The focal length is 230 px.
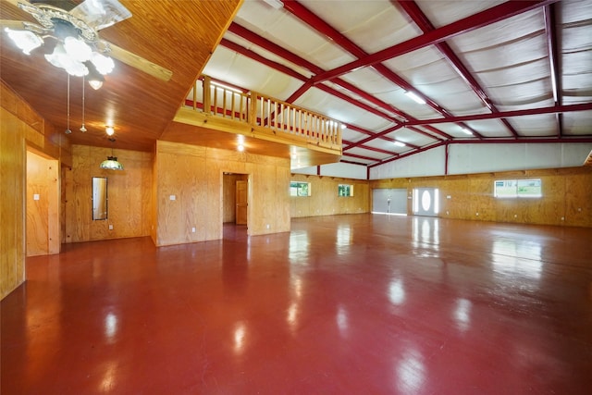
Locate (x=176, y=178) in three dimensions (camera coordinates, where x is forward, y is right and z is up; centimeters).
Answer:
(570, -298, 46)

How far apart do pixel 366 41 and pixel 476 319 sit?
4.56 m

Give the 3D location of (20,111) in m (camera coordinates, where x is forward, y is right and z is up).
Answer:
(3.18, -3.81, 1.19)

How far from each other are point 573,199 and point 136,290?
15.3 meters

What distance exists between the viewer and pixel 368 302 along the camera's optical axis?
2.74 metres

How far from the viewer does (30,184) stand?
15.0 feet

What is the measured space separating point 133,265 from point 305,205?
391 inches

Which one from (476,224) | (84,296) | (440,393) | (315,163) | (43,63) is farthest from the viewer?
(476,224)

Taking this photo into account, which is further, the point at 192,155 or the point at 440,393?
the point at 192,155

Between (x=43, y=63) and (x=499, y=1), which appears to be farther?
(x=499, y=1)

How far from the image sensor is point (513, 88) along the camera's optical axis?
5.51 m

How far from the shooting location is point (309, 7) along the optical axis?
11.6 feet

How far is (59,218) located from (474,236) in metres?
10.9

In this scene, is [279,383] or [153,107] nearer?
[279,383]

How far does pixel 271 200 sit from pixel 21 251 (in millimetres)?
5363

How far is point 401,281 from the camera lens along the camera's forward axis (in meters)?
3.41

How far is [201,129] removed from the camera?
14.6 feet

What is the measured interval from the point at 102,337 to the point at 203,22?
110 inches

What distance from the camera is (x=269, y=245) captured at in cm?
578

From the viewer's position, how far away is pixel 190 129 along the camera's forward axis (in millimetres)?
4512

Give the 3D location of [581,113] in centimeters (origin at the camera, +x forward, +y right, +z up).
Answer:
(686, 853, 252)

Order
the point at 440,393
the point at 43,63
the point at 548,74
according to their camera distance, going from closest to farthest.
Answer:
the point at 440,393 → the point at 43,63 → the point at 548,74

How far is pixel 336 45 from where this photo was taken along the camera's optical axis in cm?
439
